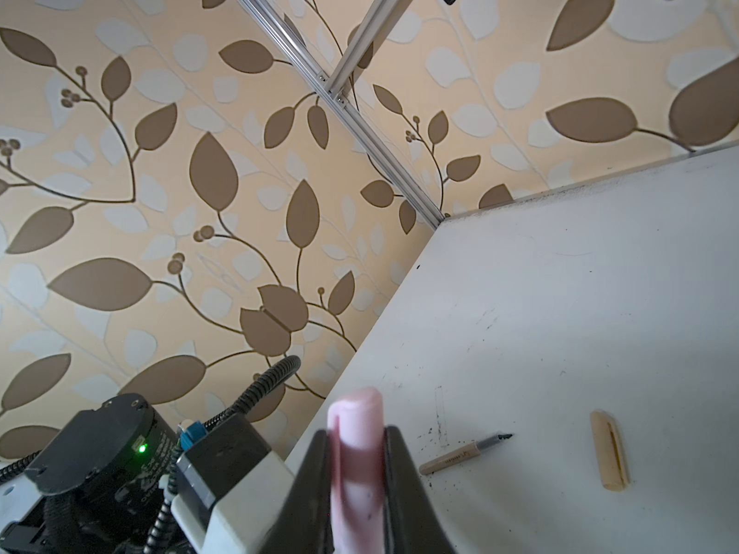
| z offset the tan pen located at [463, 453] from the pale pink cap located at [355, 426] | 0.274 m |
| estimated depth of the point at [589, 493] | 0.270 m |
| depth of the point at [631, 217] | 0.414 m |
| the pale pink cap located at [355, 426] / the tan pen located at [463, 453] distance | 0.330 m |
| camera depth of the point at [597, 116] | 0.464 m |
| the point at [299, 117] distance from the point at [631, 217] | 0.666 m |
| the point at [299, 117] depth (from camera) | 0.735 m |
